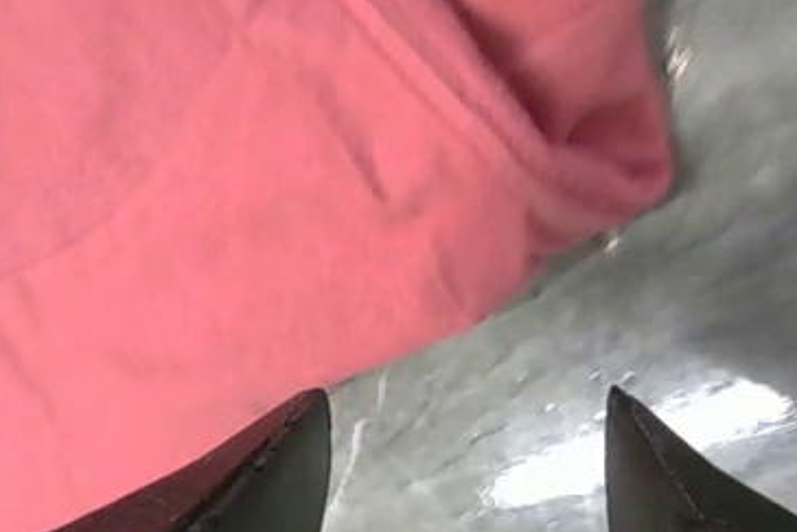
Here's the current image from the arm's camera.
> Measured only along the gripper's pointing direction, how far away from the fingertips is the red fabric near (193, 97)?
8.5 centimeters
> Camera view: the red fabric near (193, 97) left or right of the gripper?
left
